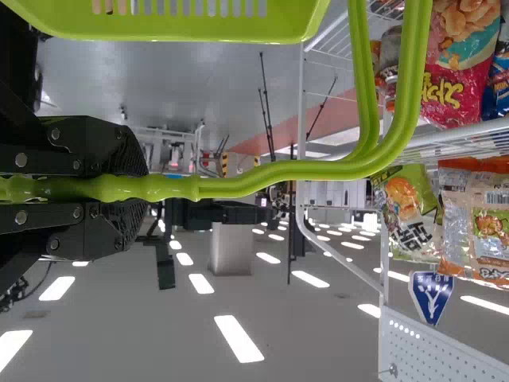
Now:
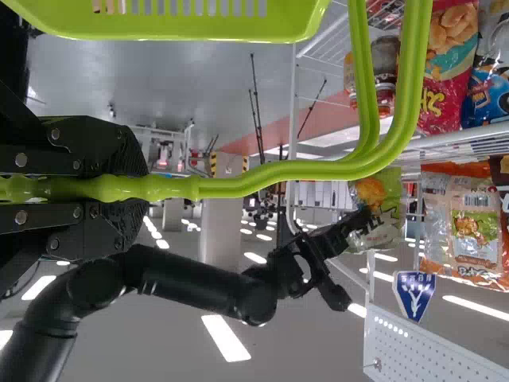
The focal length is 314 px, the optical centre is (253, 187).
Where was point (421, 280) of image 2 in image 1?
[438, 280]
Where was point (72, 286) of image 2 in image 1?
moved
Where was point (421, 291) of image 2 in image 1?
[438, 292]
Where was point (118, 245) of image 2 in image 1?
on the gripper
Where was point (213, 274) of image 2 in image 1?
moved
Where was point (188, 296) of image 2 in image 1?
moved
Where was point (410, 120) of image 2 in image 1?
moved
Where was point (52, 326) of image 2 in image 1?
moved
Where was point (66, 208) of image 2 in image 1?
on the gripper
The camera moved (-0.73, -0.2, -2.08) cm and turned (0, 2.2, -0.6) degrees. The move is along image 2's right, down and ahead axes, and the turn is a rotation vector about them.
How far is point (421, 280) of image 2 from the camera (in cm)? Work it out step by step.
In image 1: (438, 280)
Lens distortion: small
Without the rotation = (438, 280) rotated by (0, -2.2, 0.6) degrees = (421, 280)
Shift in x = 421 − 421 = 0 px, too small to triangulate
Estimated depth ≈ 72.9 cm
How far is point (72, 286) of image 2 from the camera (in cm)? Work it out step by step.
In image 1: it moved, so can't triangulate
Estimated depth ≈ 41.8 cm
